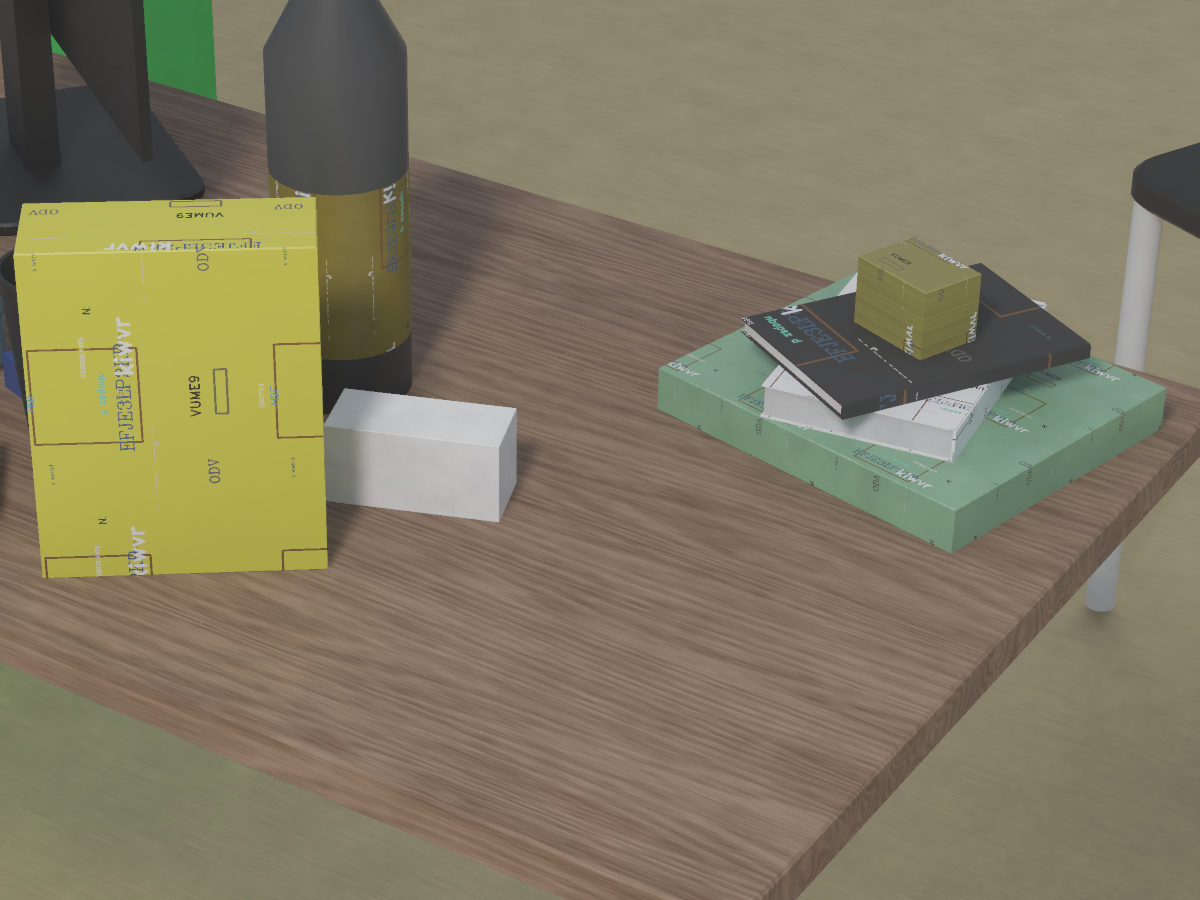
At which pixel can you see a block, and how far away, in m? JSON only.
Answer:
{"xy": [420, 454], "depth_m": 1.781}

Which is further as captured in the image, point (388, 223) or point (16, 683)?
point (16, 683)

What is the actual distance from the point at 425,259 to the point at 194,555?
42.5cm

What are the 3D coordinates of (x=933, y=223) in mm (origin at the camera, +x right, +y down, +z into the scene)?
(403, -273, 3599)

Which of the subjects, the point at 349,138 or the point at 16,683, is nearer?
the point at 349,138

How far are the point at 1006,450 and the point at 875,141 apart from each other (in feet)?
6.638

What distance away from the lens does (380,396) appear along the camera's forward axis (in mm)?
1817

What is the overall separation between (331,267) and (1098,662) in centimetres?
118.4

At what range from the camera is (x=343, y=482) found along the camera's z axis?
180.3cm

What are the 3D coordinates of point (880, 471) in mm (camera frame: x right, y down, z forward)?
(169, 13, 1794)

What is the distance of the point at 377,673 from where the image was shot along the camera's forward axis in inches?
65.21

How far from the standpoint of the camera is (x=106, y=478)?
1.702 metres

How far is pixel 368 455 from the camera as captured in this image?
1789 millimetres

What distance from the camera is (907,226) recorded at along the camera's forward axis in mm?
3591

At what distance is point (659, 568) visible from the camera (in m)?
1.754

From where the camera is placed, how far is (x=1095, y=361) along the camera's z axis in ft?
6.293

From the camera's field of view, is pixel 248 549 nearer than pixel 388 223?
Yes

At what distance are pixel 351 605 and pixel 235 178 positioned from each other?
581mm

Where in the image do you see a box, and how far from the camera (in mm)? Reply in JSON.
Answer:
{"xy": [917, 298], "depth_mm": 1830}
